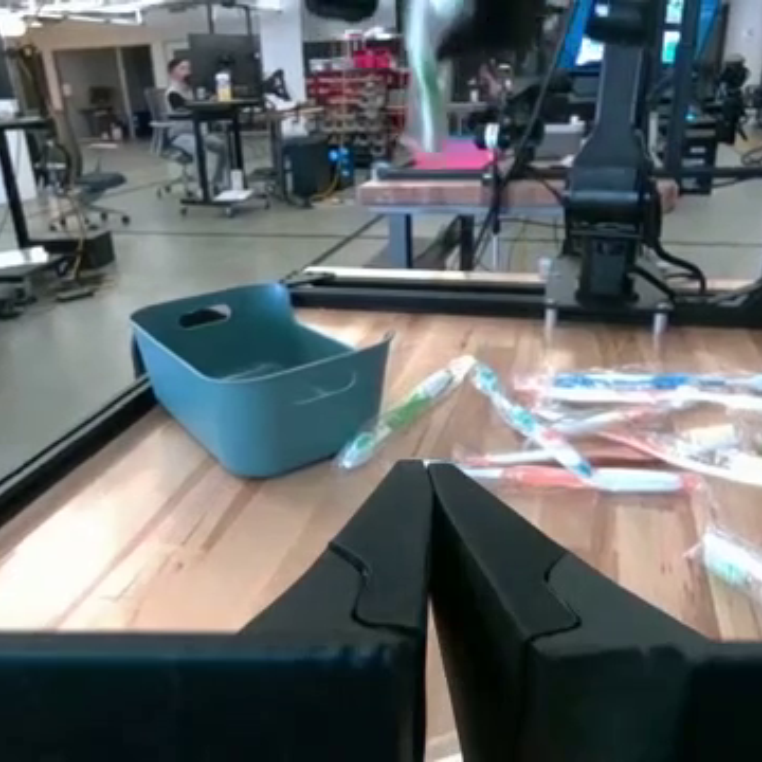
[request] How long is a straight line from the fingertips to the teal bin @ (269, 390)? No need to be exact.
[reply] 33 cm
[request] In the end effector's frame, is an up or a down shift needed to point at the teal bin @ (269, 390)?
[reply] down
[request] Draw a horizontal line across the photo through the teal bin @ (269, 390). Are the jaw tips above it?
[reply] no
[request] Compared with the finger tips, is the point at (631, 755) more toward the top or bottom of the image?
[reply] bottom
